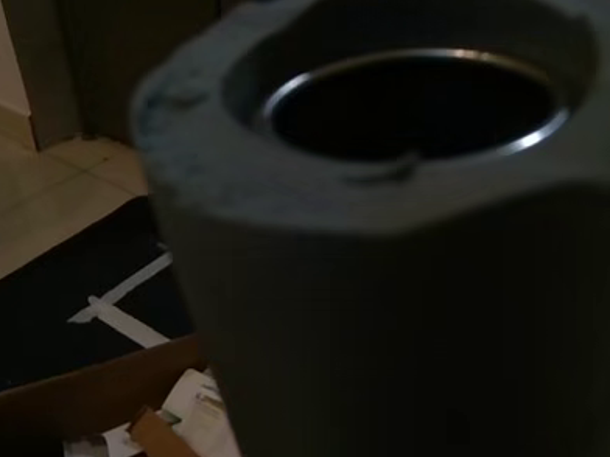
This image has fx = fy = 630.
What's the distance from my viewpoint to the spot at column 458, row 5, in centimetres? 9.1 centimetres.
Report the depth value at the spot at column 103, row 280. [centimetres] 108.9 centimetres.
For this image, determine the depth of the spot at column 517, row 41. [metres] 0.087 metres.
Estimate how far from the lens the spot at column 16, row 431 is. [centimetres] 71.9 centimetres.
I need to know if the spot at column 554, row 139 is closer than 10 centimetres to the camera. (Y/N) Y.
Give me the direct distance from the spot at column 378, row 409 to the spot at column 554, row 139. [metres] 0.033 metres.
